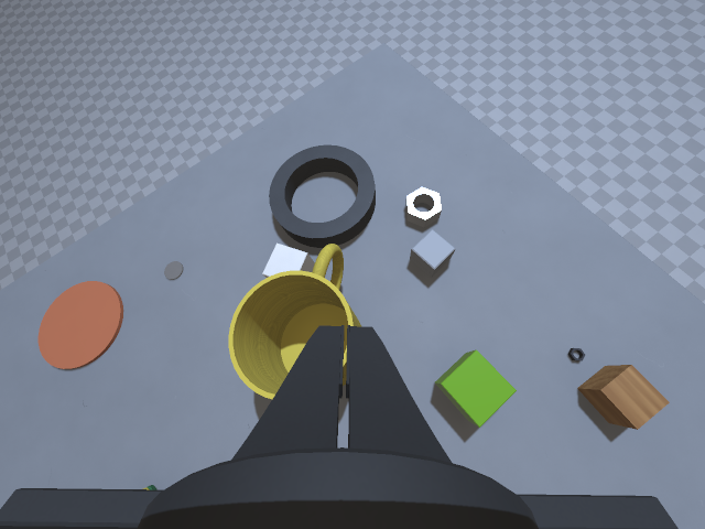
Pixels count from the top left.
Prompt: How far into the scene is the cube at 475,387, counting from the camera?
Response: Around 22.7 cm.

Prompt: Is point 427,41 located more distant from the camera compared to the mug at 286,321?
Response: Yes.

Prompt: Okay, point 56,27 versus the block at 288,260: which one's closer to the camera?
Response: The block at 288,260.

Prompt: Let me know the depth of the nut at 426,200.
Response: Around 31.7 cm.

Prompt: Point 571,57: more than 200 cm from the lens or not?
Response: No.

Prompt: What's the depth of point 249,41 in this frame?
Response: Around 156.3 cm.

